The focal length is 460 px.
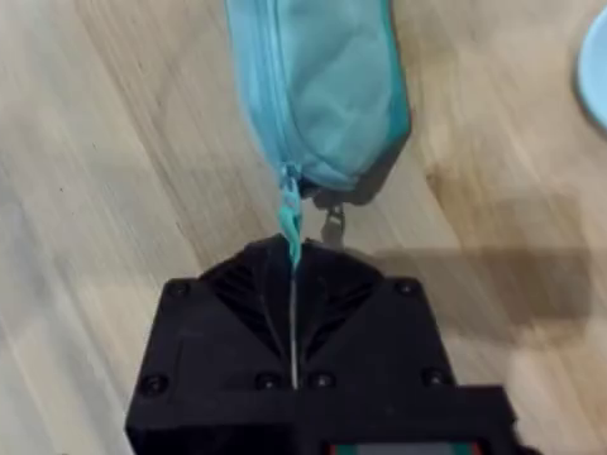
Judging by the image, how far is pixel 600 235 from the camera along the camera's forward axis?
23.4 centimetres

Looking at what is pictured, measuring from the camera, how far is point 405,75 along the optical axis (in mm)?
248

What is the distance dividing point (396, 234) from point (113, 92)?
0.19 m

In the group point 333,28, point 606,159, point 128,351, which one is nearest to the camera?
point 333,28

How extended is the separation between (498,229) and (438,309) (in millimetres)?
52

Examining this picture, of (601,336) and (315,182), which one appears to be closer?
(315,182)

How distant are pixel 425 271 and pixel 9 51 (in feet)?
0.97

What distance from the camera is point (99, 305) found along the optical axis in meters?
0.29

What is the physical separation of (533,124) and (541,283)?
82mm

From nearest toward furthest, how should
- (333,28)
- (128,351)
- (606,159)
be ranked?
(333,28) < (606,159) < (128,351)

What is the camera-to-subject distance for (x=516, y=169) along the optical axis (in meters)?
0.24

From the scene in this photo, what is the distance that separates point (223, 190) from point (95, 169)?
0.281 feet

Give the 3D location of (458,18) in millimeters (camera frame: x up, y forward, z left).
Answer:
(110, 244, -81)

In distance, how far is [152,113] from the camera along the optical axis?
27.7 cm

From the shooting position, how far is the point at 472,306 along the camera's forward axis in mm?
246

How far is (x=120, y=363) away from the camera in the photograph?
0.29 meters

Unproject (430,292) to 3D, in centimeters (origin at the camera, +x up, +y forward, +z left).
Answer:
(-3.5, 25.0, -6.8)

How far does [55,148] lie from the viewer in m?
0.29

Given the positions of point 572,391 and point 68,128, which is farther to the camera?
point 68,128

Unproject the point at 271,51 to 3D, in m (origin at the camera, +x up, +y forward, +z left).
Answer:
(0.073, 0.191, 0.013)

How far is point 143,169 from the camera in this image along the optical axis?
279 millimetres

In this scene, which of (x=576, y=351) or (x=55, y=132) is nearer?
(x=576, y=351)

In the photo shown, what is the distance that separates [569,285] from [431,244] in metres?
0.07
